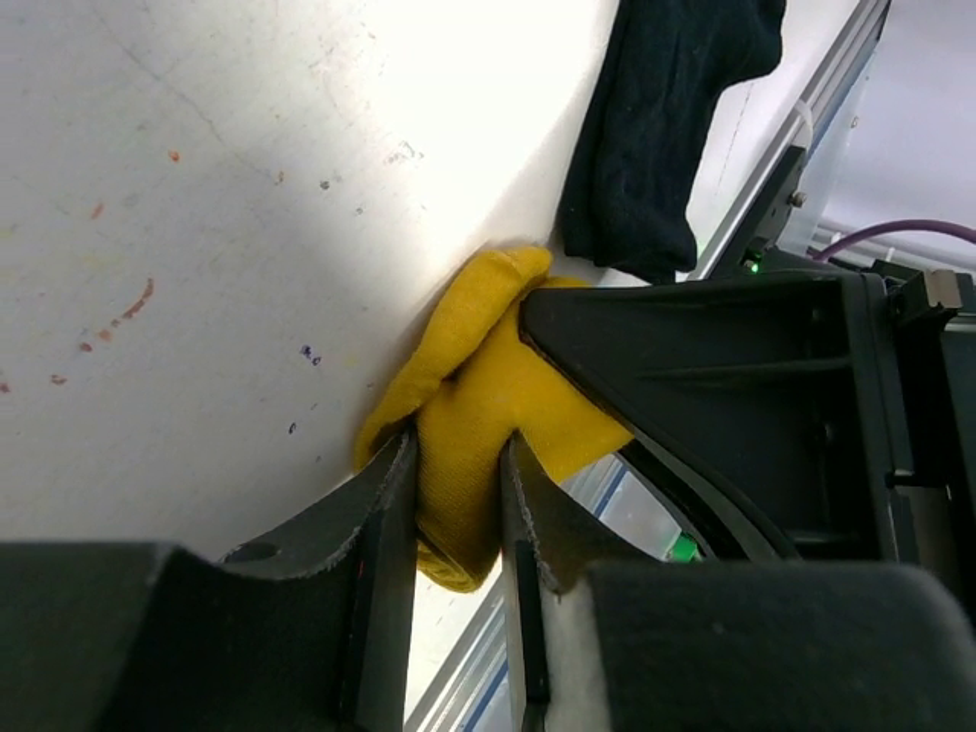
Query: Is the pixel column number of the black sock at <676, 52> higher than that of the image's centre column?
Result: yes
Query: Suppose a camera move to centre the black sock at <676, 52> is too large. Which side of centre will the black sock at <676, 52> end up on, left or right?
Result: left
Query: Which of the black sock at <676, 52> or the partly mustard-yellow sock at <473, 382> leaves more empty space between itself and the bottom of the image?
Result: the black sock
